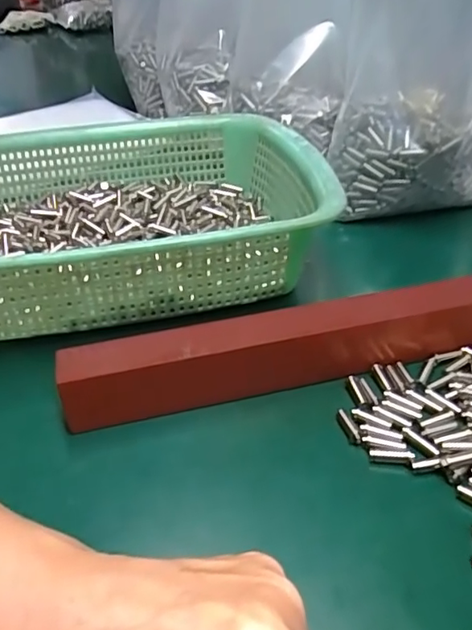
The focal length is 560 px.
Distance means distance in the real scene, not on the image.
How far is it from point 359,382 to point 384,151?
0.703 ft

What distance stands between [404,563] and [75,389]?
17.1 centimetres

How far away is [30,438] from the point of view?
0.297 metres

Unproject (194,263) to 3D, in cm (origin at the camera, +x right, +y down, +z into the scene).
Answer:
(-2.5, -3.1, 33.4)

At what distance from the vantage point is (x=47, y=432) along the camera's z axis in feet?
0.983

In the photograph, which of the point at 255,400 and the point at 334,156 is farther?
the point at 334,156

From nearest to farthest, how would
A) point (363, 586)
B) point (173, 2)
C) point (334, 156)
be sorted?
point (363, 586) → point (334, 156) → point (173, 2)

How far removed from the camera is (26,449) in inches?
11.54

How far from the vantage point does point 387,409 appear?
0.986 feet

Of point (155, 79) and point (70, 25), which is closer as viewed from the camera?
point (155, 79)

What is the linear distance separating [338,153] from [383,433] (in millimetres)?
266

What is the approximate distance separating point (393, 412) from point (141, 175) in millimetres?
310

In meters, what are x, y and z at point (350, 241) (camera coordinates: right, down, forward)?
(0.102, -0.066, 0.499)

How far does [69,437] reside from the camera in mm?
296

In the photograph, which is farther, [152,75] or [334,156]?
[152,75]

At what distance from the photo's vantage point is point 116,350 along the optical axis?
292mm

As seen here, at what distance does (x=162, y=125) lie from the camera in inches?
18.85

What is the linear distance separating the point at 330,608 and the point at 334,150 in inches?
13.96

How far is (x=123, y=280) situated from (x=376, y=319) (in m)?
0.148

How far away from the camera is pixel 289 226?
0.323 meters

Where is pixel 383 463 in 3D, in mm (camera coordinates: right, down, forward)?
(73, 73, 278)

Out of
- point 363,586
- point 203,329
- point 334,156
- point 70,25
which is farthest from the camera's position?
point 70,25

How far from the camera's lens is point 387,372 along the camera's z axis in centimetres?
32.4
